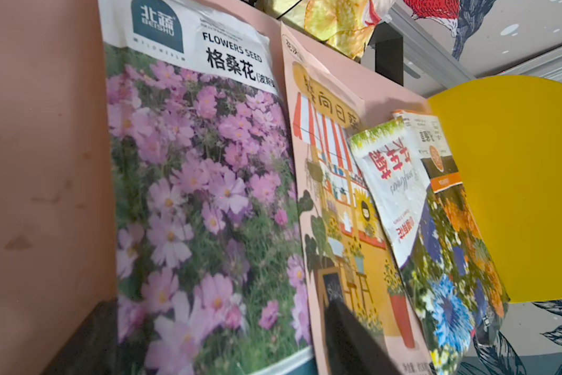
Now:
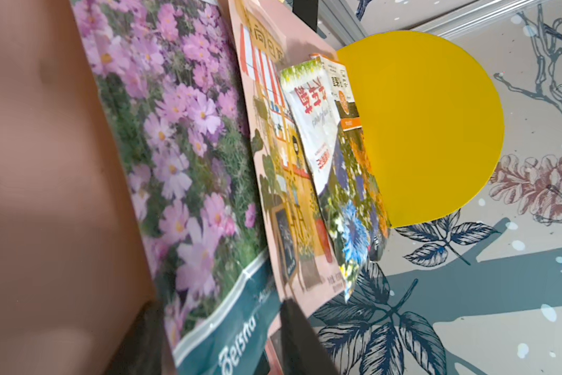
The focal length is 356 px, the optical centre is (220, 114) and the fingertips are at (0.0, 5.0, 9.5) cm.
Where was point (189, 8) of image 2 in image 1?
[235, 92]
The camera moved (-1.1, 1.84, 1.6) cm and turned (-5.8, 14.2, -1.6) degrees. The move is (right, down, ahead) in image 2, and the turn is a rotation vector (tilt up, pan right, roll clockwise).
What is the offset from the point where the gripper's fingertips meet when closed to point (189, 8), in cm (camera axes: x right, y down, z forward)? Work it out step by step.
In image 1: (235, 92)
Lens distortion: small, but non-square pixels can throw off triangulation
Estimated depth: about 15.0 cm
Right of the camera: about -1.3 cm
Down from the camera: about -4.2 cm
From the fingertips = (right, down, depth) - fingertips = (-1.3, -4.2, 15.0) - (0.0, 5.0, 9.5) = (-1.3, -9.2, 5.5) cm
Between the fingers? no
